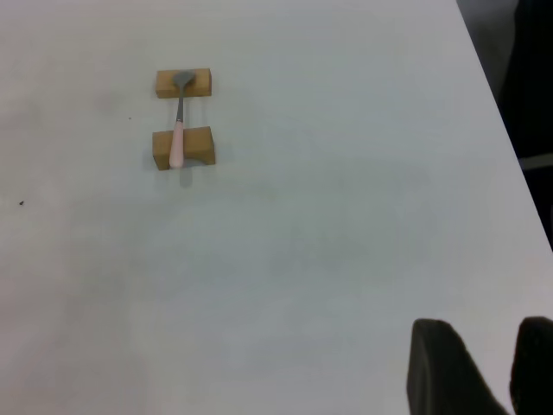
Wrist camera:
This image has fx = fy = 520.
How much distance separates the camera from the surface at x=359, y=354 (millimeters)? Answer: 459 millimeters
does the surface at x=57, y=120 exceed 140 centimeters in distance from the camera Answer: no
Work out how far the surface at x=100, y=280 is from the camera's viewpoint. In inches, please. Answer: 19.5 inches
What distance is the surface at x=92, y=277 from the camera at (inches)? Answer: 19.5 inches
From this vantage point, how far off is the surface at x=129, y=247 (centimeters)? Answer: 51.0 centimeters
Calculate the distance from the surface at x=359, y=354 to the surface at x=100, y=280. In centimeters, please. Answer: 24.7 centimeters
